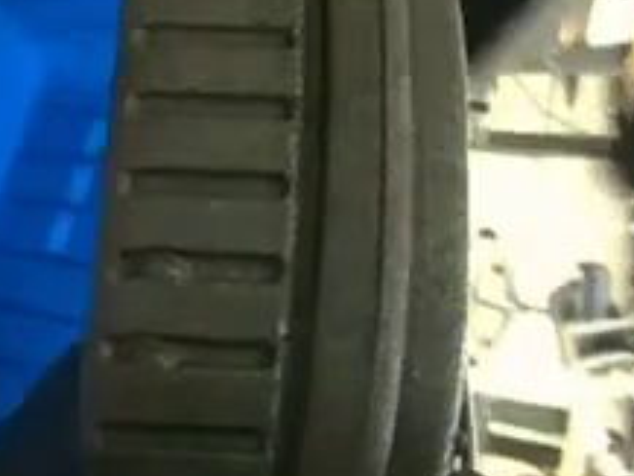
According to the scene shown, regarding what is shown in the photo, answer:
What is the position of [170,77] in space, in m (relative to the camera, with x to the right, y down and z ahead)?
(-0.012, -0.013, 0.075)

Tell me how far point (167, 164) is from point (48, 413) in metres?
0.026

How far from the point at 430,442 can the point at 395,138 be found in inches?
0.92

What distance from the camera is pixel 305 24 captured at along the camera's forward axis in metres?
0.080

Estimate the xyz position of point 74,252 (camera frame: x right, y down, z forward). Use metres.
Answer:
(-0.136, 0.008, 0.523)

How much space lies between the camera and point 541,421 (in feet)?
10.763

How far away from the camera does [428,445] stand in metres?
0.075

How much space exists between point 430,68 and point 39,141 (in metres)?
0.527

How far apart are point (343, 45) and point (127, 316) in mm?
28

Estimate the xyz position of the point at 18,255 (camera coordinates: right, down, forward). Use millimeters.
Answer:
(-175, 10, 540)

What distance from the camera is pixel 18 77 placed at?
0.575m

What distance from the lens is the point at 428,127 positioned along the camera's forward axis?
0.079 meters

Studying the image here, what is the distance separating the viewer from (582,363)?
4.691 meters

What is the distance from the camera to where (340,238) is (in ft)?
0.239

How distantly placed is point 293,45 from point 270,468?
34mm

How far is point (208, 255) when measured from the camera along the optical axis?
0.235ft

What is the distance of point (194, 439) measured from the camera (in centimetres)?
7.0
